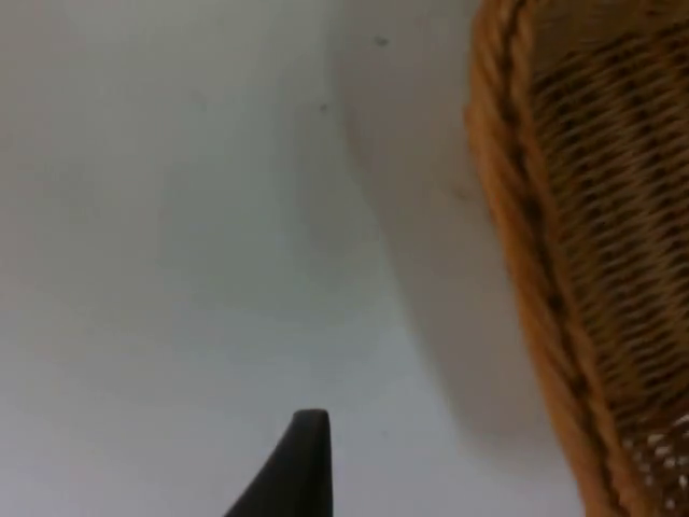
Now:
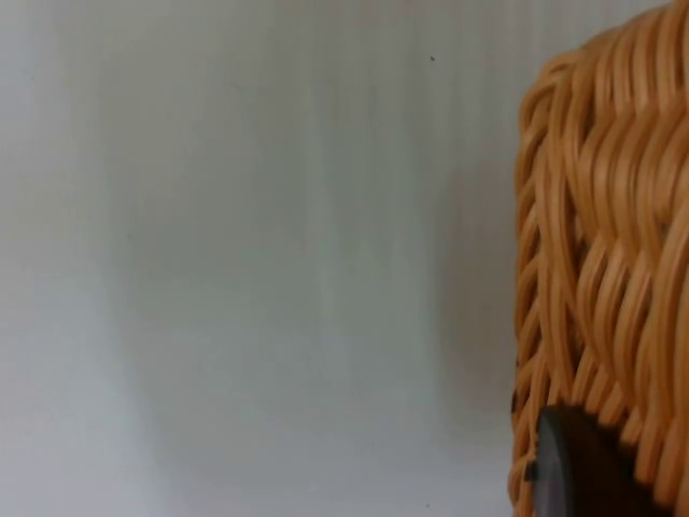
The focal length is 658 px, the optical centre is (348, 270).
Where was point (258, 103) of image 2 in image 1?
[223, 475]
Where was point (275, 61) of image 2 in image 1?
[233, 444]
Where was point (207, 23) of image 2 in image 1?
[178, 432]
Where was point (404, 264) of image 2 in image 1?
out of view
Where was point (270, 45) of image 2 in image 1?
[228, 434]
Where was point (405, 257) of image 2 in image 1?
out of view
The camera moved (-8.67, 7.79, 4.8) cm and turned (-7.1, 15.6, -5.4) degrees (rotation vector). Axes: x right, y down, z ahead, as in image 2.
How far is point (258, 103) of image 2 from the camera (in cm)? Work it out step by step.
Match in image 1: (223, 475)
Lens distortion: small
With the camera's turn undone = (223, 475) rotated by (7.1, -15.6, 5.4) degrees = (12, 381)
Disparity in y = 381 - 103 = 278 px
Pixels from centre = 381 - 270 = 111 px
Depth = (focal length × move down - pixels from centre × move ahead) / disparity = (658 × 7.79 - 111 × 4.8) / 278 = (5125.82 - 532.8) / 278 = 4593.02 / 278 = 16.5 cm
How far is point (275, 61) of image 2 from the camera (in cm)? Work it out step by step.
Match in image 1: (233, 444)
Lens distortion: small
With the camera's turn undone = (233, 444) rotated by (7.1, -15.6, 5.4) degrees = (26, 350)
Disparity in y = 350 - 61 = 289 px
Pixels from centre = 350 - 270 = 80 px
Depth = (focal length × move down - pixels from centre × move ahead) / disparity = (658 × 7.79 - 80 × 4.8) / 289 = (5125.82 - 384) / 289 = 4741.82 / 289 = 16.4 cm
